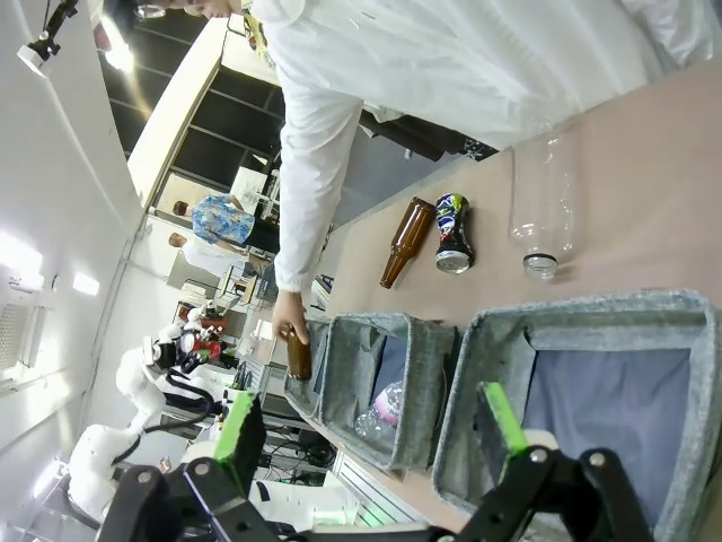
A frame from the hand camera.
How far is point (413,311) from where the picture was taken?
About 0.75 m.
Which is farther away in this picture, point (241,105) or point (450,41)?
Point (241,105).
What is the true 3D distance from point (694,269) to point (241,105)?
About 6.02 m.
Which one is closer up, point (368,119) or point (302,480)?
Point (368,119).
